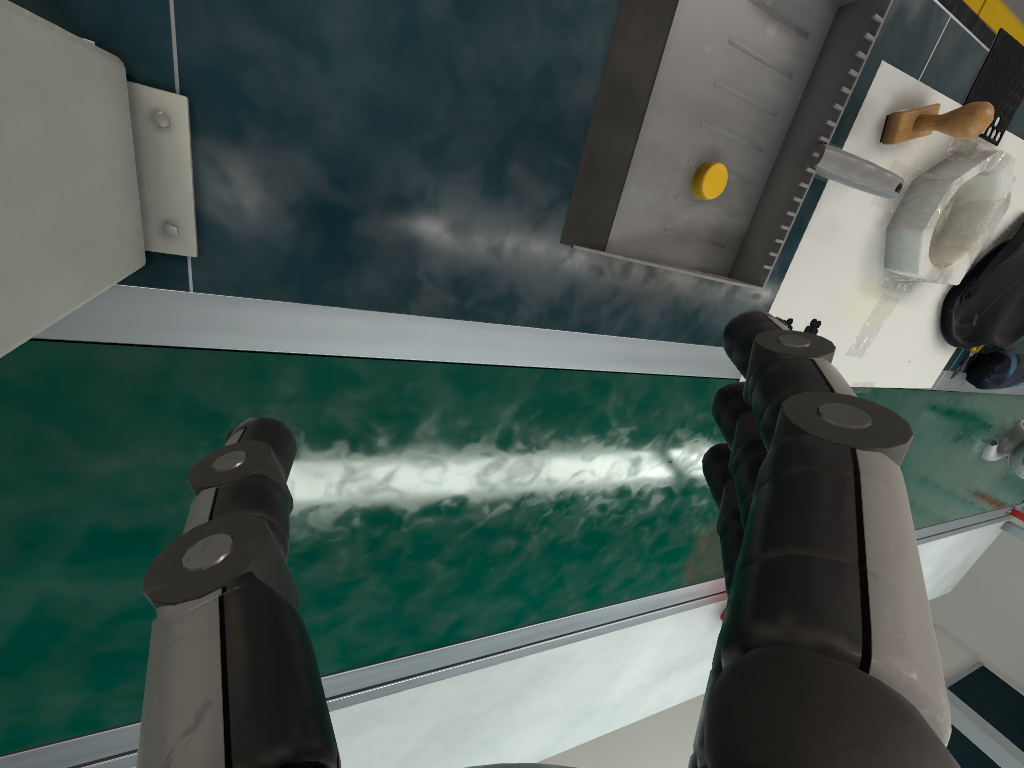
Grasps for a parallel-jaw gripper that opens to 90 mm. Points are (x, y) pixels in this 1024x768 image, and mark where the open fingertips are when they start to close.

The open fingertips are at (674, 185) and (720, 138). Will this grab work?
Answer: No

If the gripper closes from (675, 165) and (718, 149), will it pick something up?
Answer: No

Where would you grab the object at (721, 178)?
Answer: [[698, 211], [713, 148]]

